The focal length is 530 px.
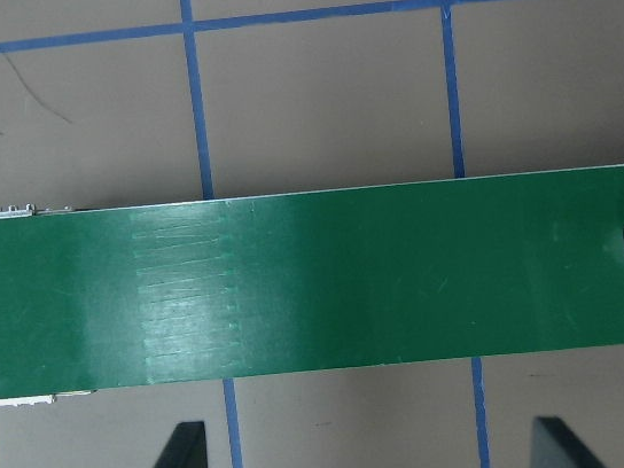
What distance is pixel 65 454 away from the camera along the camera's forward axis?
518mm

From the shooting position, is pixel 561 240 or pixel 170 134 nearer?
pixel 561 240

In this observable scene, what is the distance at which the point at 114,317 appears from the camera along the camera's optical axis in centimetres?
44.4

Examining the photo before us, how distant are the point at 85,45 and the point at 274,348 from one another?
1.100 feet

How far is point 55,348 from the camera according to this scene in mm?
445

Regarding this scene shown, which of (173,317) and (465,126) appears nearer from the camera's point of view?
(173,317)

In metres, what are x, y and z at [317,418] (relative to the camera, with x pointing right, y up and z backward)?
(0.005, -0.178, -0.513)

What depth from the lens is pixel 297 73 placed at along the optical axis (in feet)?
1.654

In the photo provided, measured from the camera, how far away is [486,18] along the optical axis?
0.500 m

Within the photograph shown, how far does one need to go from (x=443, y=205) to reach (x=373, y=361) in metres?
0.142

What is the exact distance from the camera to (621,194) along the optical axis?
1.419 feet

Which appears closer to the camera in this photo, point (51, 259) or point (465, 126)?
point (51, 259)

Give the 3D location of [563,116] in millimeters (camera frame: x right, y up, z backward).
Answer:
(241, 113, -501)

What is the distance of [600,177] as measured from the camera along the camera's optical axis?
0.432m

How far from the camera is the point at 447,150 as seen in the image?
50.4 centimetres

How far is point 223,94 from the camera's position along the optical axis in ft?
1.660

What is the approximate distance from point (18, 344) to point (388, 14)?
0.439m

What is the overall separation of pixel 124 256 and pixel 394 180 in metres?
0.252

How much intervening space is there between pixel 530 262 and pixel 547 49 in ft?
0.700

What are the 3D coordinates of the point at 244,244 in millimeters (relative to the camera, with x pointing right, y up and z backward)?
(-55, -9, -441)

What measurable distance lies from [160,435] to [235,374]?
0.444 ft
